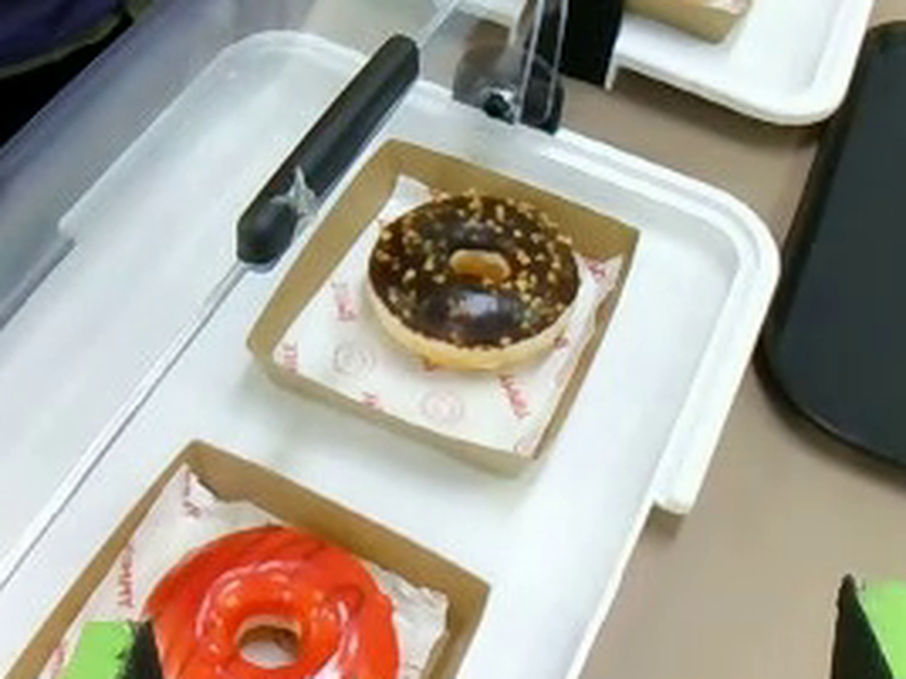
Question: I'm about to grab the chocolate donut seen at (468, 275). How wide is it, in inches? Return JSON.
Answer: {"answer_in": 3.6}

